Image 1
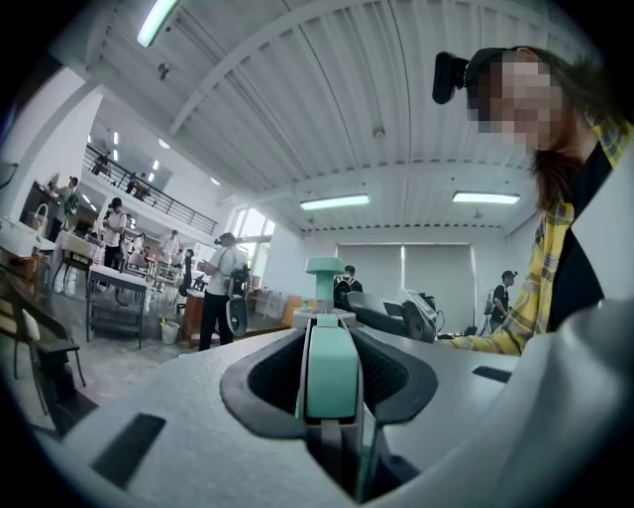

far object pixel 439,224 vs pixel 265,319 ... Pixel 265,319
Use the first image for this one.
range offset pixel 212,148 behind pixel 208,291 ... 38 cm
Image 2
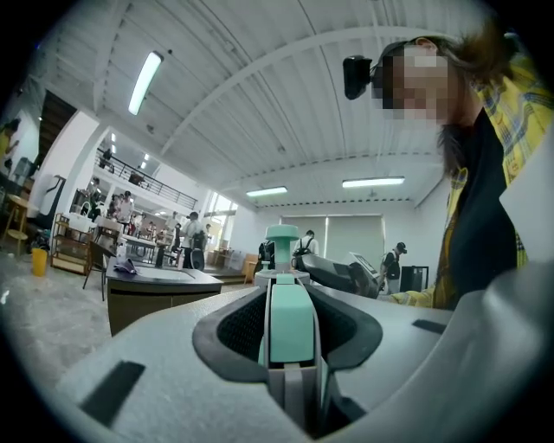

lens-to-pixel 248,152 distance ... 254 cm
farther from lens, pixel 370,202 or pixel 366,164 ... Pixel 370,202
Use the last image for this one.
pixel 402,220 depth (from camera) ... 316 cm
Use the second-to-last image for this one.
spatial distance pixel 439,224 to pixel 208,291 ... 468 cm
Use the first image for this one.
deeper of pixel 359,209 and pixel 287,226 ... Pixel 287,226
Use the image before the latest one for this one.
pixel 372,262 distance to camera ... 386 cm
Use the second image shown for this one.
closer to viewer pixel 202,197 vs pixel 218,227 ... Pixel 218,227
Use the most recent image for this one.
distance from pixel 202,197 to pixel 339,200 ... 867 cm
